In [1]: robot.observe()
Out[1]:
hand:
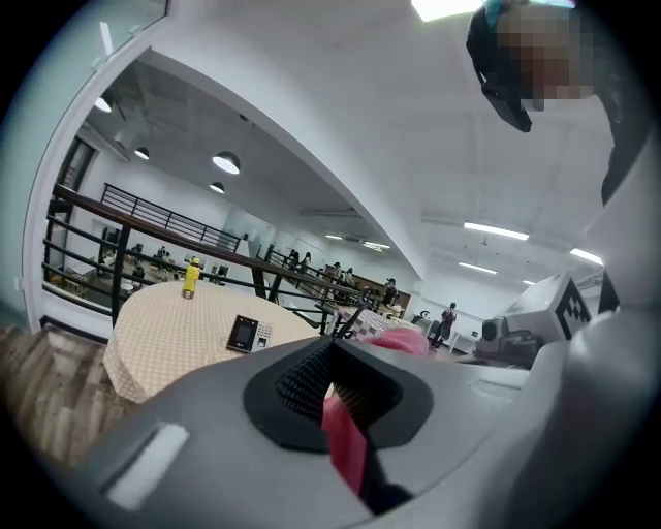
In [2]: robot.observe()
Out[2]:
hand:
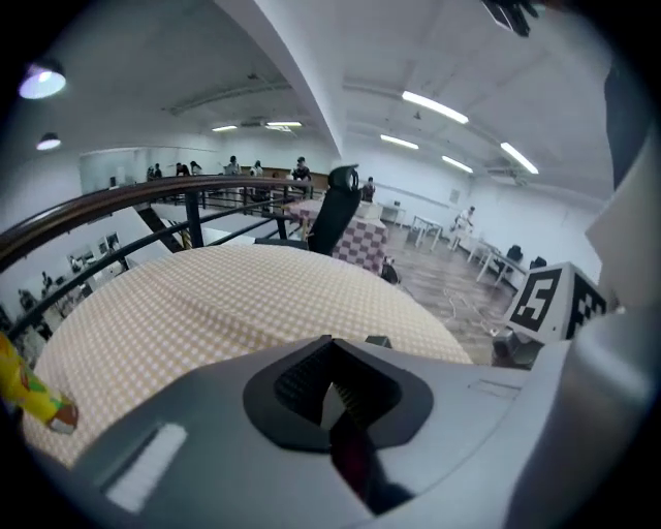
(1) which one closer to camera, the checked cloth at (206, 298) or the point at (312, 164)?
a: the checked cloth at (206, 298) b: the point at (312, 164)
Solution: a: the checked cloth at (206, 298)
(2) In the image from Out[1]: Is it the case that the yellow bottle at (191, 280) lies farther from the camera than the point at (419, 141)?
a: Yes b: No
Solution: b: No
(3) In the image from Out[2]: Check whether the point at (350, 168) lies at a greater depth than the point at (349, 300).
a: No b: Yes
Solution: b: Yes
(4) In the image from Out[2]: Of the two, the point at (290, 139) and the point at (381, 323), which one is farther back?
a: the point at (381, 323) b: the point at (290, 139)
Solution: b: the point at (290, 139)
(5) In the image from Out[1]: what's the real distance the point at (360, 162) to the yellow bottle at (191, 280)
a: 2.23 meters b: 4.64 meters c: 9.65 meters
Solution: a: 2.23 meters
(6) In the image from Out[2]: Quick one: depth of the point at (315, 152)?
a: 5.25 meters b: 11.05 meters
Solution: a: 5.25 meters
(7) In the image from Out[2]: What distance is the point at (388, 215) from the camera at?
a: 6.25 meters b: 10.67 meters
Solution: a: 6.25 meters
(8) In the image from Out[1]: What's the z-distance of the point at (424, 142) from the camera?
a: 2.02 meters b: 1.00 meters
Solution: a: 2.02 meters
